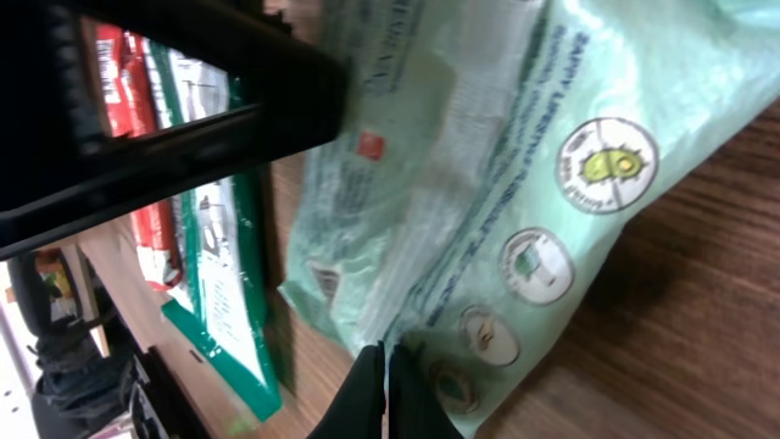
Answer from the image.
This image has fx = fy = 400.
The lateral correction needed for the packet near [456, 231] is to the right.
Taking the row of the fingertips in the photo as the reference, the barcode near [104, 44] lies above it.
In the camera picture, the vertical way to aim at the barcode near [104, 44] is up.
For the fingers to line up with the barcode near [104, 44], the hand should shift 14.9cm to the left.
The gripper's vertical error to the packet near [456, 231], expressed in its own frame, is 3.6cm up.
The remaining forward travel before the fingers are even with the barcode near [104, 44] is 15.2cm.
